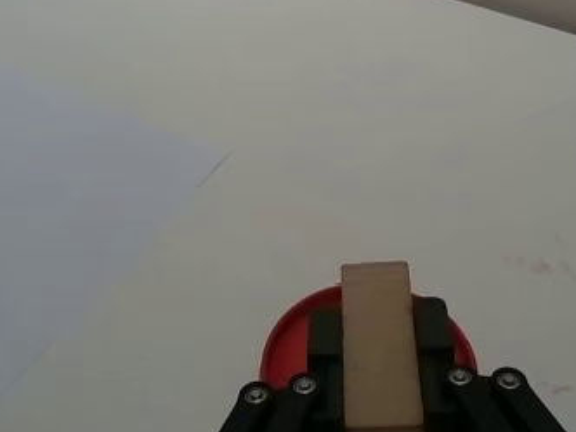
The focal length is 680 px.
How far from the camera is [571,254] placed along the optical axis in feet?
0.824

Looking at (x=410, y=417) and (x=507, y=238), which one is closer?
(x=410, y=417)

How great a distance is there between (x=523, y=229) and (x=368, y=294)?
12.0 centimetres

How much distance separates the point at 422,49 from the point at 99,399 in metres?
0.226

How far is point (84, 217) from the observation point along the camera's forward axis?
262 millimetres

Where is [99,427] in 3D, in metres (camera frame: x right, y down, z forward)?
(-0.053, 0.060, 0.208)

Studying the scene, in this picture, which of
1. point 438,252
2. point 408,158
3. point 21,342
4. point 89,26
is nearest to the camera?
point 21,342

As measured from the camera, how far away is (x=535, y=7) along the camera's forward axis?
37.0 centimetres

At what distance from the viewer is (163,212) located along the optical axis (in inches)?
10.38

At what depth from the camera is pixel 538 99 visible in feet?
1.036

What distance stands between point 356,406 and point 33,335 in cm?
12.3

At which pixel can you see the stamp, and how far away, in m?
(379, 361), 0.154 m

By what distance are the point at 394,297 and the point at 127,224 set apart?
12.9cm

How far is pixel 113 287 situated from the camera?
0.240m

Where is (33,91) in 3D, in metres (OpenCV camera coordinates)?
(-0.112, -0.056, 0.312)

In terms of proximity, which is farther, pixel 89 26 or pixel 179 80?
pixel 89 26

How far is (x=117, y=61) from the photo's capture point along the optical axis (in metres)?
0.329

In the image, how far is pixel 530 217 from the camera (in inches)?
10.38
